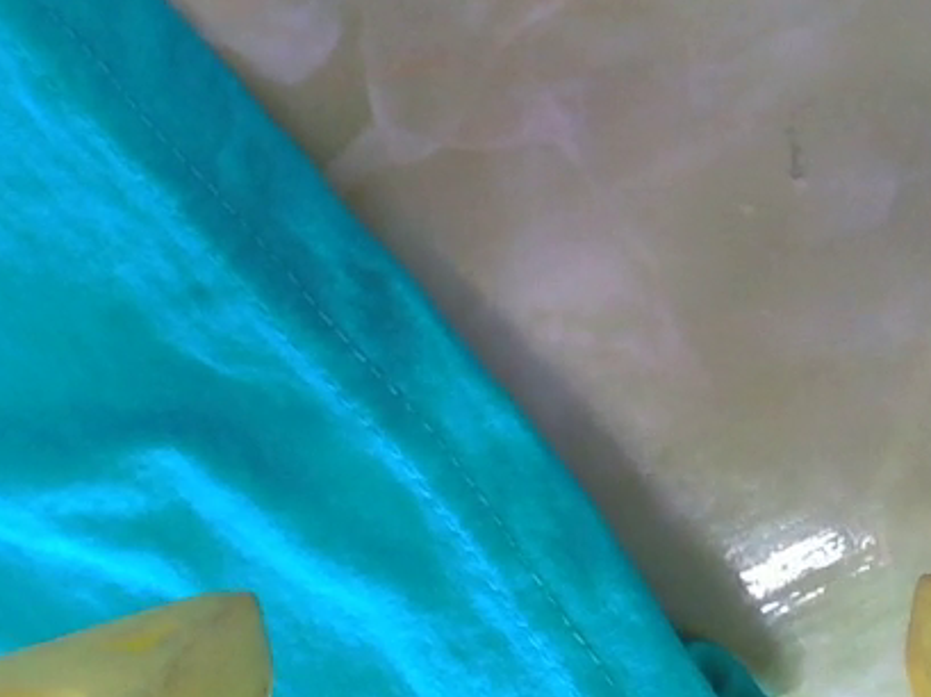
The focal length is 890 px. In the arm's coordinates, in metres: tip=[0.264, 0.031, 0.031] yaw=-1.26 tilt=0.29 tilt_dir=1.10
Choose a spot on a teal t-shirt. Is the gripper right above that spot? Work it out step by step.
Teal t-shirt: at (142, 379)
Spot straight below the gripper: (617, 536)
Error right in the picture ≈ -0.063 m
Error up in the picture ≈ 0.018 m
Picture right, in the arm's axes = (cos(yaw), sin(yaw)) = (cos(-1.26), sin(-1.26)) = (0.306, -0.952)
Picture up, in the arm's axes = (-sin(yaw), cos(yaw)) = (0.952, 0.306)
Move = error right · picture right + error up · picture up = -0.063 · (0.306, -0.952) + 0.018 · (0.952, 0.306) = (-0.002, 0.065) m
Goal = tip + move = (0.264, 0.031) + (-0.002, 0.065) = (0.262, 0.096) m
Length of the move = √((-0.002)² + 0.065²) = 0.065 m
Lined up (within 0.02 m)? 0.065 ≥ 0.02, so no
